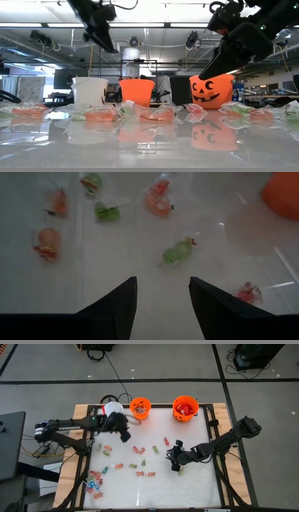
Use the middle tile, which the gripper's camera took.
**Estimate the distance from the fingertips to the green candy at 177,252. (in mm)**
110 millimeters

